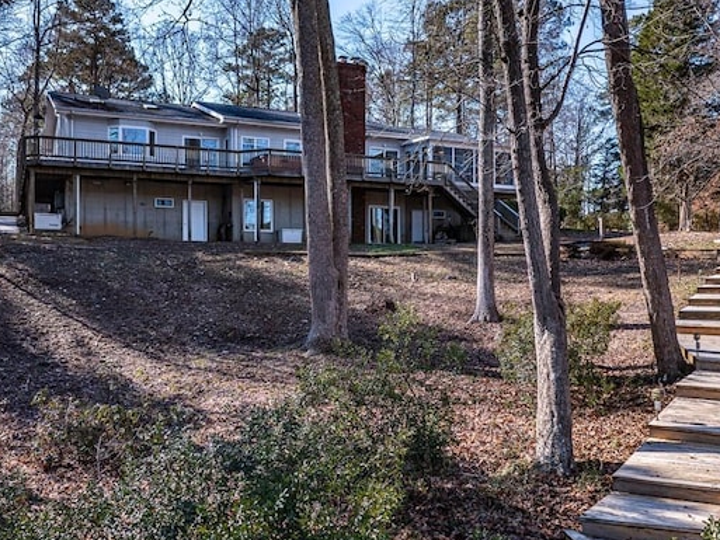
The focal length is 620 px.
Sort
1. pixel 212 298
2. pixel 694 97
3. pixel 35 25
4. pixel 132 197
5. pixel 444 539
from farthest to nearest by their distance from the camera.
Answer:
pixel 35 25 > pixel 132 197 > pixel 212 298 > pixel 694 97 > pixel 444 539

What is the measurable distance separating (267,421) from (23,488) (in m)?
1.98

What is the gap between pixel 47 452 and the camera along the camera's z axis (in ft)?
19.3

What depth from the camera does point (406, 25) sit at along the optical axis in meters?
8.94

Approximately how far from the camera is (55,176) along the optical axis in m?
20.8

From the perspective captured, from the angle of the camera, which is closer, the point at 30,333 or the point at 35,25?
the point at 30,333

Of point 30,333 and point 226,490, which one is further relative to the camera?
point 30,333

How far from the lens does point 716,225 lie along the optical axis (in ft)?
85.7

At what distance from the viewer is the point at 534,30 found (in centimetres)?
534

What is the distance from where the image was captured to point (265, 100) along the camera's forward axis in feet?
108

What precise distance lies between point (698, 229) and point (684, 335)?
2143cm

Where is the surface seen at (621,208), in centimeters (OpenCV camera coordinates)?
(1217, -288, 2876)

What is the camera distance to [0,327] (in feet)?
32.7

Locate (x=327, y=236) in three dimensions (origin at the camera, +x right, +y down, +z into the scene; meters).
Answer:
(-0.50, -0.52, 9.49)

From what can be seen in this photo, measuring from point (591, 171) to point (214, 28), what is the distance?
24.1 m

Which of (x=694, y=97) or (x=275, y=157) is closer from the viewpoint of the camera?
(x=694, y=97)

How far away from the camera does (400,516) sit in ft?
14.9

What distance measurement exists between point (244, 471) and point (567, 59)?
14.0 feet

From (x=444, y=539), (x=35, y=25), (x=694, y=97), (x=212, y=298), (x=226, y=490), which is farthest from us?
(x=35, y=25)

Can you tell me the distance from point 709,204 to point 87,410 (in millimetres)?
26659

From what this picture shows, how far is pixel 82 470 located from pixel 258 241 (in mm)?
16393

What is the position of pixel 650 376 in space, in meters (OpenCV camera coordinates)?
(3.35, 1.23, 7.09)

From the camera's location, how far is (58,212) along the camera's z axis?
22022 mm
